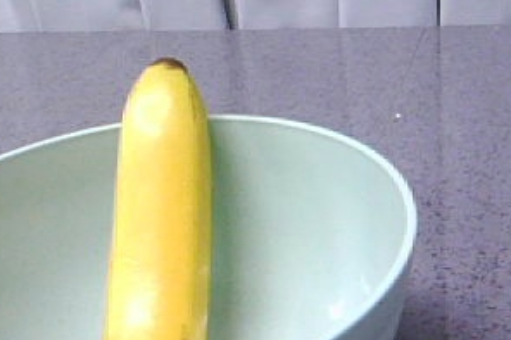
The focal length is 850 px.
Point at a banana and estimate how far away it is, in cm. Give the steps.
Pixel: (157, 282)
Opposite edges: (113, 234), (209, 245)
Size in the image = sqrt((209 - 113)^2 + (245 - 234)^2) = 97 px
Physical size: about 3.7 cm
Distance from the camera = focal length * physical size / size in the image = 850 * 3.7 / 97 = 32.4 cm
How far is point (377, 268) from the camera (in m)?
0.32
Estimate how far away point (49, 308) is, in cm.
37.3
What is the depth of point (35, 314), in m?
0.37
